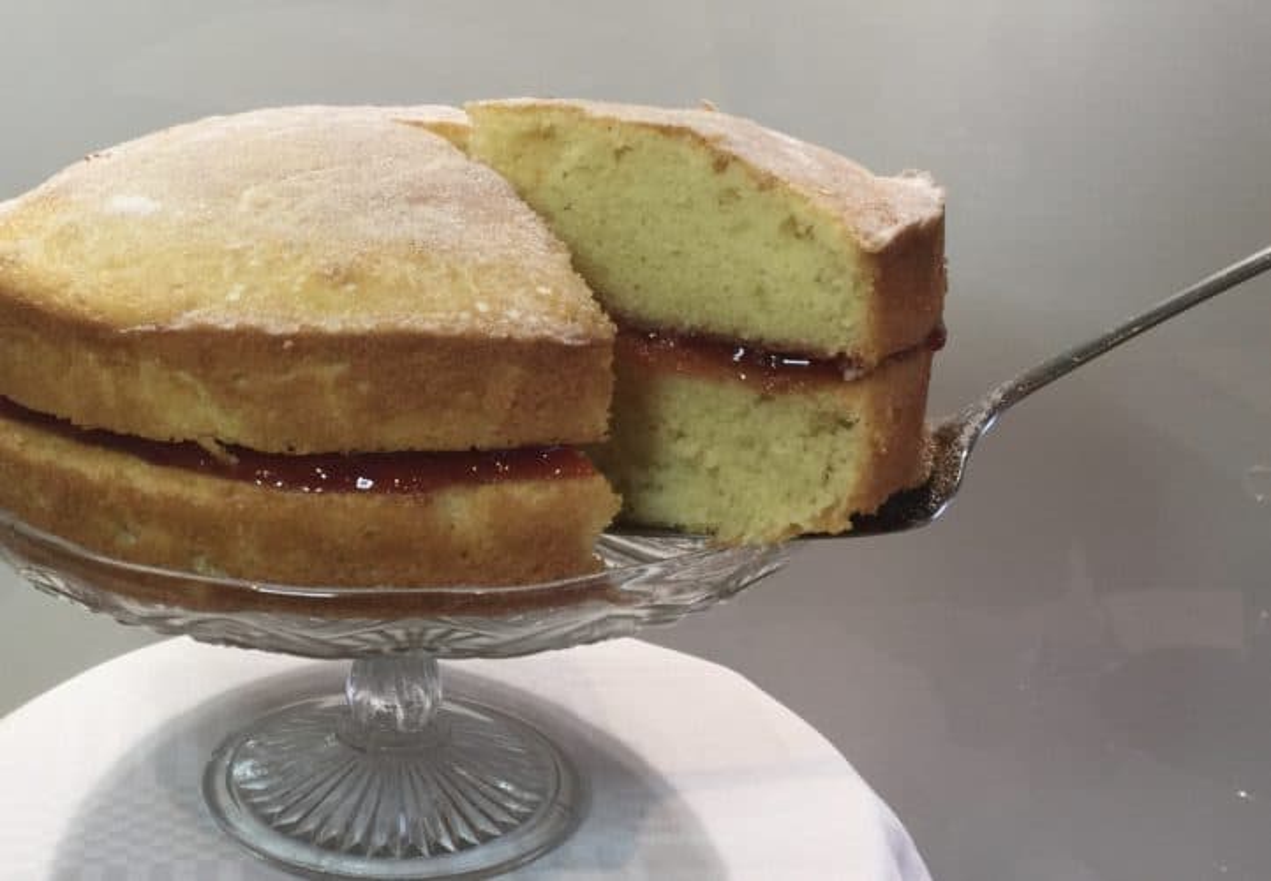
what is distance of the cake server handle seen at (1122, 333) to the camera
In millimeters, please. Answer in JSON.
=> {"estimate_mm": 592}
